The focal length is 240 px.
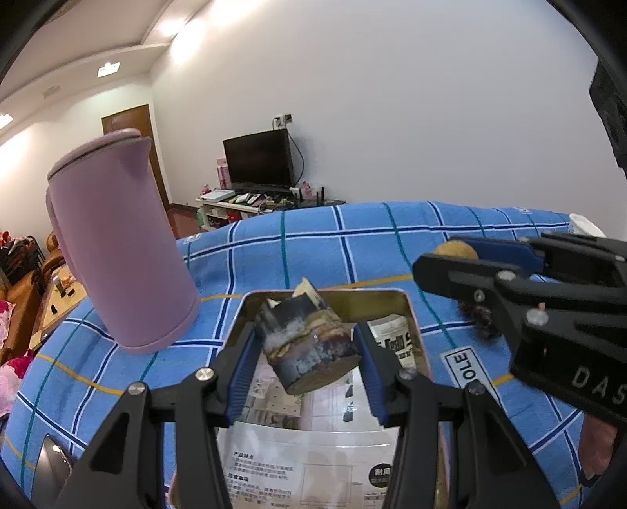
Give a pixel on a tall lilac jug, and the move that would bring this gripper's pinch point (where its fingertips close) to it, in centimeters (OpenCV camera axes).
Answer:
(117, 243), offset (-17.4, -5.7, 3.7)

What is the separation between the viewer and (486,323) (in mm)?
178

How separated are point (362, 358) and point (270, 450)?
11.0 centimetres

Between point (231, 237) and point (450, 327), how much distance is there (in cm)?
30.3

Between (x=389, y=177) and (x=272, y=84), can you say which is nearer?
(x=389, y=177)

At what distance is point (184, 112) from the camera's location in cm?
228.1

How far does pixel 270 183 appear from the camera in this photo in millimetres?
1775

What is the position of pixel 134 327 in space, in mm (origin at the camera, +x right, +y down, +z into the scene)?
(-185, 64, 202)

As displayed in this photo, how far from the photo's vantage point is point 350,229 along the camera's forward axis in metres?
0.320

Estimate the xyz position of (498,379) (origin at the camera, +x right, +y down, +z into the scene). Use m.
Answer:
(0.170, 0.100, 0.145)

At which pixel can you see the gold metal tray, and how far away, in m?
(366, 303), 0.216 m

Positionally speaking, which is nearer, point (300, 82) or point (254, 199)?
point (300, 82)

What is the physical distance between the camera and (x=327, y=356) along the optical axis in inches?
3.38

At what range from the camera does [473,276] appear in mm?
77

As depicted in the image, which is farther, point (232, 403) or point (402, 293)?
point (402, 293)

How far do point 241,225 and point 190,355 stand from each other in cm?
20.1

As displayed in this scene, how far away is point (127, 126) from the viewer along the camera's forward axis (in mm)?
2564

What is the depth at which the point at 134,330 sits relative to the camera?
20.3 cm

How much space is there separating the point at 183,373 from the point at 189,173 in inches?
132.38

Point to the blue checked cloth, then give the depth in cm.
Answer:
[313, 246], 30.6 cm
